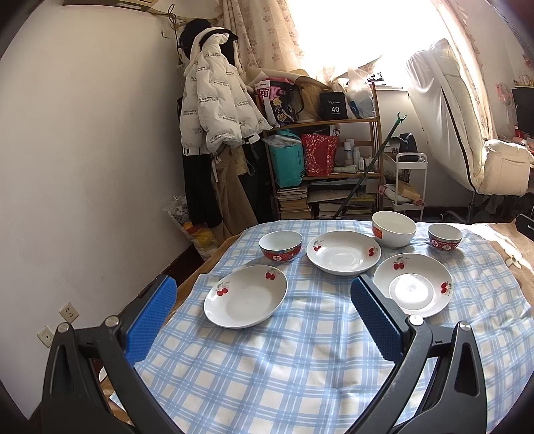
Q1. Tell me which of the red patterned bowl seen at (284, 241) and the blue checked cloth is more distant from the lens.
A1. the red patterned bowl

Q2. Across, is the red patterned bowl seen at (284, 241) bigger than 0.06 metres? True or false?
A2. true

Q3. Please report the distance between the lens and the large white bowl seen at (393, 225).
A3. 0.514 metres

